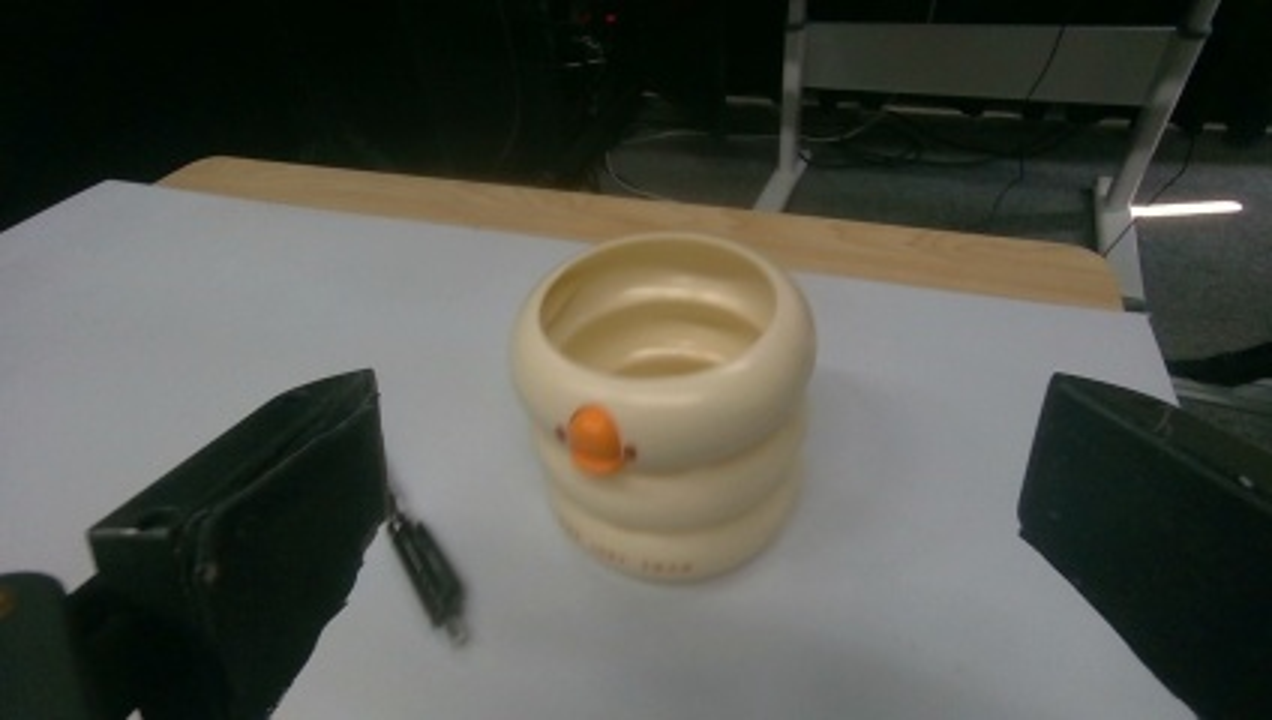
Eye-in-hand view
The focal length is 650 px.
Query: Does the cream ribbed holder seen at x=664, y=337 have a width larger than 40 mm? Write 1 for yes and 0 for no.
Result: 1
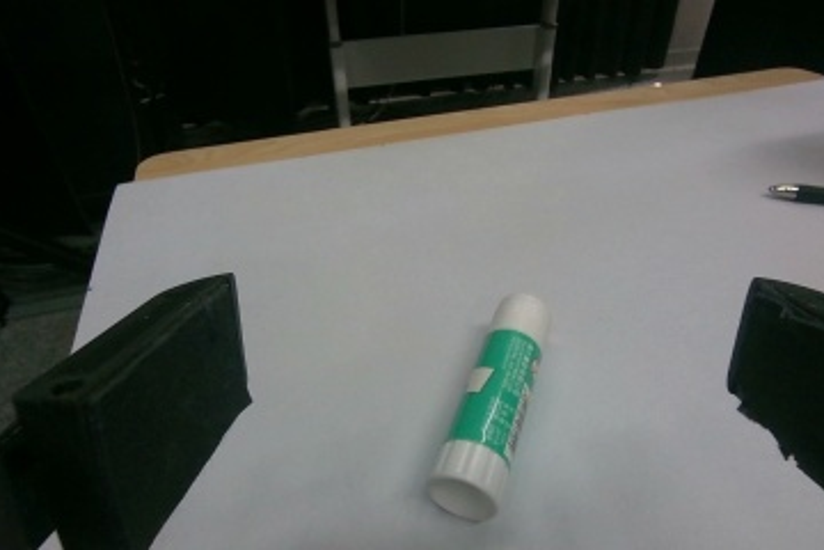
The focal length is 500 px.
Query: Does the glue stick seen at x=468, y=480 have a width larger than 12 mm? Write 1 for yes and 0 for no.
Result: 1
